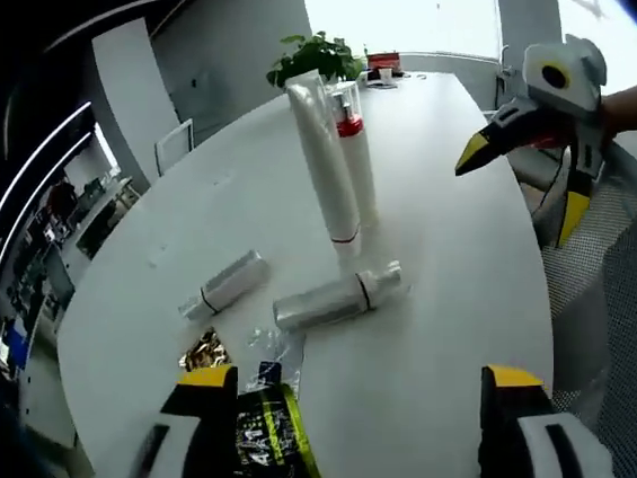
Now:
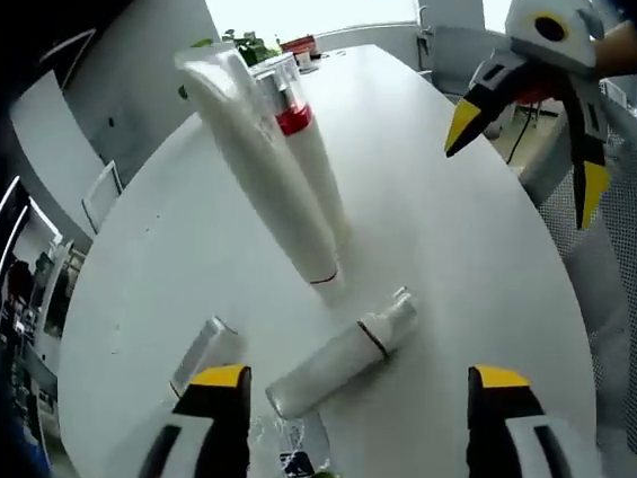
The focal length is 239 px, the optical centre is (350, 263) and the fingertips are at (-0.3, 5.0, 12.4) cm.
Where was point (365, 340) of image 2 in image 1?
[357, 289]
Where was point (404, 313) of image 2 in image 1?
[391, 279]
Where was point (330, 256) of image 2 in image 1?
[353, 226]
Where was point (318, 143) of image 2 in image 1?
[364, 148]
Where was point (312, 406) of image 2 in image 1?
[303, 327]
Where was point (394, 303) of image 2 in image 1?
[387, 270]
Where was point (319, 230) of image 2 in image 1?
[350, 207]
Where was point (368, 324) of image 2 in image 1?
[363, 279]
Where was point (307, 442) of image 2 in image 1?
[286, 356]
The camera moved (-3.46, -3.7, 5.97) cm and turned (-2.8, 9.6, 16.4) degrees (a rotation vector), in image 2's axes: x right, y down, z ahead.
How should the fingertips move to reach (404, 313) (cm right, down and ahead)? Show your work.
Match in image 1: (391, 279)
Lens distortion: small
Without the rotation = (391, 279) rotated by (2.8, -9.6, -16.4) degrees = (352, 261)
Shift in x = 352 - 404 = -52 px
Pixels from centre = 352 - 350 = 2 px
Depth = (focal length * move right - pixels from centre * move ahead) / shift = (239 * (-3.46) - 2 * 5.97) / (-52) = (-826.94 - 11.94) / (-52) = -838.88 / (-52) = 16.1 cm
Right of the camera = (x - centre x) * depth / focal length = (404 - 350) * 16.1 / 239 = 3.6 cm
Down from the camera = (y - centre y) * depth / focal length = (313 - 263) * 16.1 / 239 = 3.4 cm
From the fingertips = (right, down, depth) - fingertips = (3.6, 3.4, 16.1) - (-0.3, 5.0, 12.4) = (3.9, -1.6, 3.7) cm
Would the fingertips close on that exact spot? no
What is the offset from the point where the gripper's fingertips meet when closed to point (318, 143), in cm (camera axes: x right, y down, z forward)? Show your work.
Match in image 1: (364, 148)
Lens distortion: small
Without the rotation = (364, 148) rotated by (2.8, -9.6, -16.4) degrees = (288, 138)
Shift in x = 288 - 318 = -30 px
Pixels from centre = 288 - 350 = -62 px
Depth = (focal length * move right - pixels from centre * move ahead) / shift = (239 * (-3.46) - (-62) * 5.97) / (-30) = (-826.94 - (-370.14)) / (-30) = -456.8 / (-30) = 15.2 cm
Right of the camera ≈ -2.3 cm
Down from the camera ≈ -8.4 cm
From the fingertips = (right, down, depth) - fingertips = (-2.3, -8.4, 15.2) - (-0.3, 5.0, 12.4) = (-2.0, -13.4, 2.8) cm
Would the fingertips close on that exact spot? no
